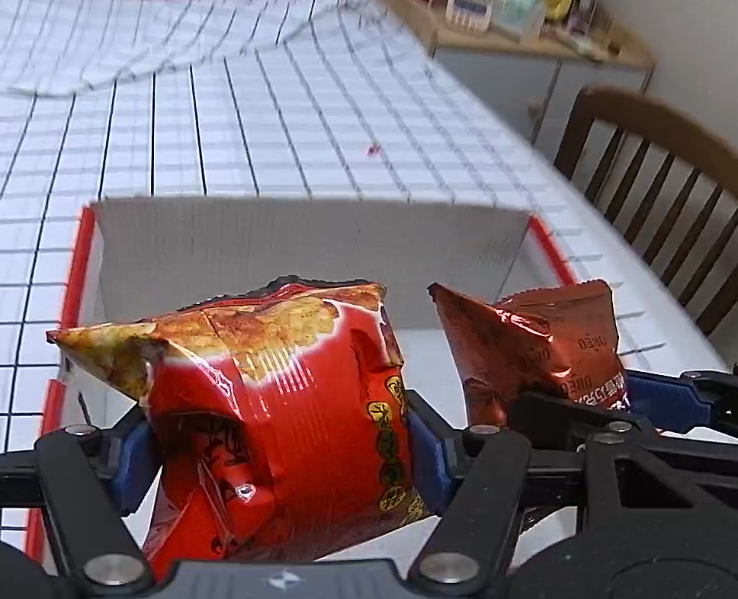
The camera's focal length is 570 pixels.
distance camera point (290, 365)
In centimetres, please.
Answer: 12.0 cm
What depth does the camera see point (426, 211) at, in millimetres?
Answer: 350 mm
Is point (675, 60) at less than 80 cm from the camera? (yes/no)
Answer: No
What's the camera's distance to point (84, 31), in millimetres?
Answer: 681 mm
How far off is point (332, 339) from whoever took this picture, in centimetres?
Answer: 12.8 cm
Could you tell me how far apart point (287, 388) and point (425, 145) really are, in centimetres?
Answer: 55.2 cm
